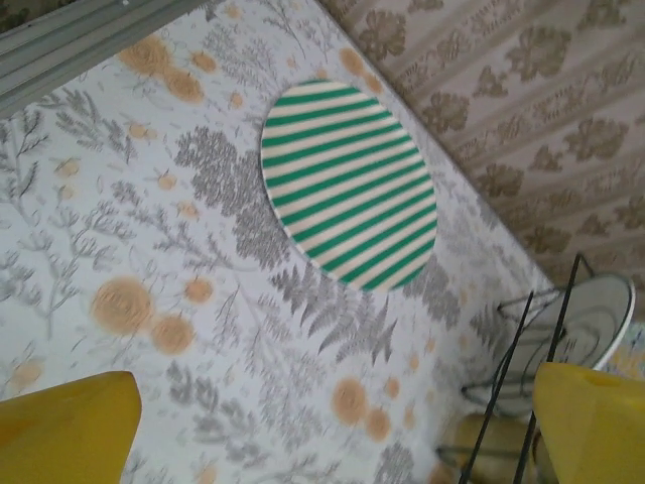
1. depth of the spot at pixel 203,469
28.1 cm.
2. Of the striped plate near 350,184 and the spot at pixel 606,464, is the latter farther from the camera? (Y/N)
N.
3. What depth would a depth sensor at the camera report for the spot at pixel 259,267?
35.2 cm.
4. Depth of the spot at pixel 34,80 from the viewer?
28.6 cm.
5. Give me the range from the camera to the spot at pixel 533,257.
69.4 cm.
